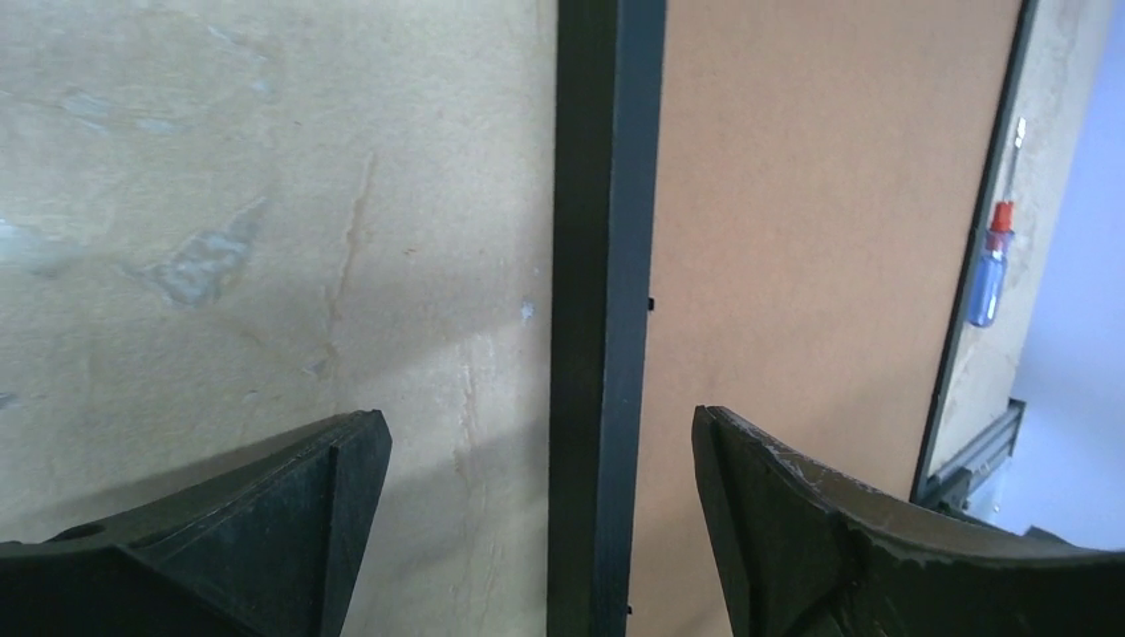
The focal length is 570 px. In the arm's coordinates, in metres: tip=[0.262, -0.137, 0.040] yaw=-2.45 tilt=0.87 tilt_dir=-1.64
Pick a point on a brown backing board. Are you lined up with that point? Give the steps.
Brown backing board: at (829, 112)
Spot straight below the gripper: (477, 386)
Offset right in the image ≈ 0.156 m
Offset up in the image ≈ 0.089 m
Image right, in the arm's axes = (cos(yaw), sin(yaw)) = (cos(-2.45), sin(-2.45)) = (-0.770, -0.638)
Image up, in the arm's axes = (-sin(yaw), cos(yaw)) = (0.638, -0.770)
Move = offset right × image right + offset up × image up = 0.156 × (-0.770, -0.638) + 0.089 × (0.638, -0.770) = (-0.063, -0.168) m
Goal = tip + move = (0.262, -0.137) + (-0.063, -0.168) = (0.199, -0.305) m
Distance to move = √((-0.063)² + (-0.168)²) = 0.179 m
Lined up (within 0.02 m)? 0.179 ≥ 0.02, so no
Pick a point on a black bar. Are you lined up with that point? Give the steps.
Black bar: at (610, 32)
Spot straight below the gripper: (477, 386)
Offset right in the image ≈ 0.027 m
Offset up in the image ≈ 0.097 m
Image right, in the arm's axes = (cos(yaw), sin(yaw)) = (cos(-2.45), sin(-2.45)) = (-0.770, -0.638)
Image up, in the arm's axes = (-sin(yaw), cos(yaw)) = (0.638, -0.770)
Move = offset right × image right + offset up × image up = 0.027 × (-0.770, -0.638) + 0.097 × (0.638, -0.770) = (0.041, -0.092) m
Goal = tip + move = (0.262, -0.137) + (0.041, -0.092) = (0.303, -0.229) m
Distance to move = √(0.041² + (-0.092)²) = 0.101 m
Lined up (within 0.02 m)? 0.101 ≥ 0.02, so no
